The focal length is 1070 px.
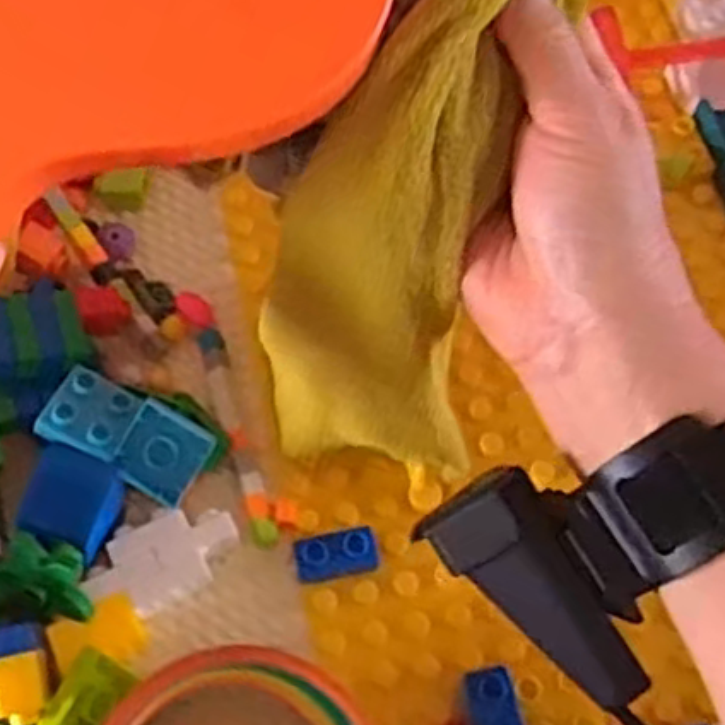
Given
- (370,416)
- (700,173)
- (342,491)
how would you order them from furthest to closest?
(700,173), (342,491), (370,416)

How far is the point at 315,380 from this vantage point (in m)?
0.388

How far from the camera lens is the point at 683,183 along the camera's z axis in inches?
19.52

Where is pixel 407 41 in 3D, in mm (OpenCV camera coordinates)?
(13, -90, 298)

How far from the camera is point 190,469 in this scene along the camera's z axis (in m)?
0.418

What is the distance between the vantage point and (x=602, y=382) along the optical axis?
1.013 feet

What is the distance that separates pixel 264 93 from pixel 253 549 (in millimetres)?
212

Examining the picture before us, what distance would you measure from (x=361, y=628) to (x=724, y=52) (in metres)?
0.324

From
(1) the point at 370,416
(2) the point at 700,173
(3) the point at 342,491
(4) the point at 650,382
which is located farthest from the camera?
(2) the point at 700,173

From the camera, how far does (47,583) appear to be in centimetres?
37.9

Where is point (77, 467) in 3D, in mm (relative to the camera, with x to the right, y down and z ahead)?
(-110, 41, 408)

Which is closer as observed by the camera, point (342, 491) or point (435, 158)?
point (435, 158)

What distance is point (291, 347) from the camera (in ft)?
1.257

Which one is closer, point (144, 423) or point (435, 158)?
point (435, 158)

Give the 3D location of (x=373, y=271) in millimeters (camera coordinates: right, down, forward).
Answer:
(3, -27, 321)

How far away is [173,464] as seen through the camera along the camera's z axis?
1.370 ft

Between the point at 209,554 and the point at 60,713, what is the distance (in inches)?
3.23

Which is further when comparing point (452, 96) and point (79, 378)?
point (79, 378)

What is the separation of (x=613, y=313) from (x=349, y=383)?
0.107 metres

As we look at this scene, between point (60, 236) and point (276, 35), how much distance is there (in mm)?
232

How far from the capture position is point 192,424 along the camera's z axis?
41.9cm

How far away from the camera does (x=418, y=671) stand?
40.3cm

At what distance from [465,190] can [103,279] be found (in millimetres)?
208
